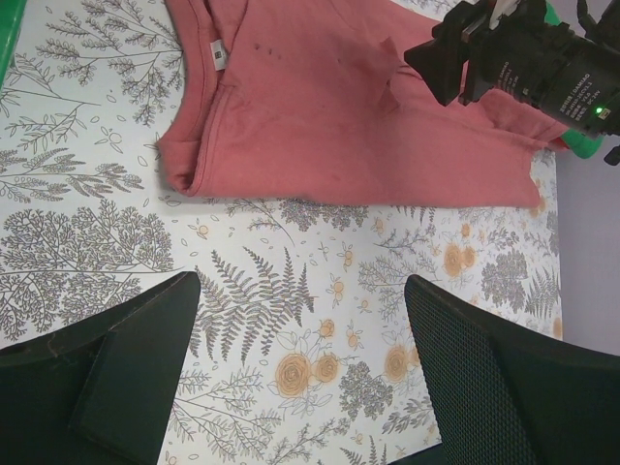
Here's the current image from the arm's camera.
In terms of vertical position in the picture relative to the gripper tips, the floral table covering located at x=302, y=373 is further down.
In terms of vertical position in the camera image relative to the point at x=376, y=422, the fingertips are further up.
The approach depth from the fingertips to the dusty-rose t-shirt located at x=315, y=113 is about 0.253 m.
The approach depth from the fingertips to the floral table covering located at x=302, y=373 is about 0.049 m.
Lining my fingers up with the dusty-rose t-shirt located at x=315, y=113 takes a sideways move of 0.013 m right.
